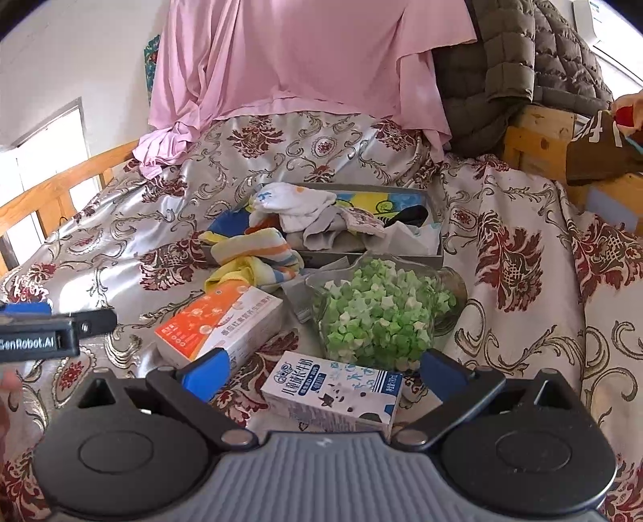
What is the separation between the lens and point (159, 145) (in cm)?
77.5

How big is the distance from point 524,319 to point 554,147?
418mm

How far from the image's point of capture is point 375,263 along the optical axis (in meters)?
0.331

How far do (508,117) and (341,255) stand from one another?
614mm

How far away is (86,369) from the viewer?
236 mm

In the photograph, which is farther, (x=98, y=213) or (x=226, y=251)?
(x=98, y=213)

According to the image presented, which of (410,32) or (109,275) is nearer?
(109,275)

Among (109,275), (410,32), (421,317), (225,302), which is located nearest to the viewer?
(421,317)

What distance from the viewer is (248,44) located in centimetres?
83.5

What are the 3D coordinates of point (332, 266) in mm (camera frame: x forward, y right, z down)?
(355, 8, -15)

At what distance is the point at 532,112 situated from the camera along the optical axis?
1.652 feet

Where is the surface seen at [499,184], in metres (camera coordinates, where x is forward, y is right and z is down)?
(0.450, 0.311, -0.169)

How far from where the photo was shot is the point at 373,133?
659 mm

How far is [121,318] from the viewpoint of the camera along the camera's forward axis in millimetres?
334

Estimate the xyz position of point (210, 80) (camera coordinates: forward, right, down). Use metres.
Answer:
(0.882, -0.436, -0.752)

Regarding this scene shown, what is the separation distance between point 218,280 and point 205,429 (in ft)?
1.104

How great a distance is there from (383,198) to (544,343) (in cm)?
42.6

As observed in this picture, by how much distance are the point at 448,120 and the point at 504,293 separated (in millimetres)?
588

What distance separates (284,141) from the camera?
70.0 cm

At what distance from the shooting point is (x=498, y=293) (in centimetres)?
30.6

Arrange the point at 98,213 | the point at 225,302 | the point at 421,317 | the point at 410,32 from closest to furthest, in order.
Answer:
the point at 421,317 < the point at 225,302 < the point at 98,213 < the point at 410,32

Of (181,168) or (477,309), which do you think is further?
(181,168)

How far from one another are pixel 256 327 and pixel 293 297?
5.8cm
